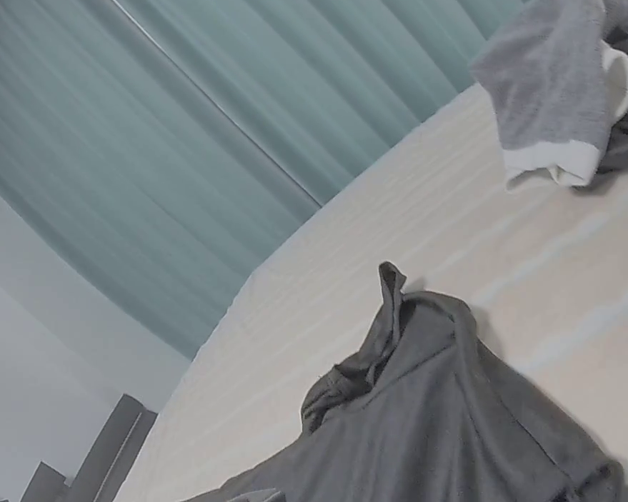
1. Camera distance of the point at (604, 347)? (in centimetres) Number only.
13.0
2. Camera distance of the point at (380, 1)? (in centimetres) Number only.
128.9
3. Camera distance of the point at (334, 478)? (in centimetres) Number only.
22.1
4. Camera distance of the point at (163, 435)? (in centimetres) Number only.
86.6
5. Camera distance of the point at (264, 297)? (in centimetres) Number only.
97.3
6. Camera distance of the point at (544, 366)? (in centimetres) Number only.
15.3
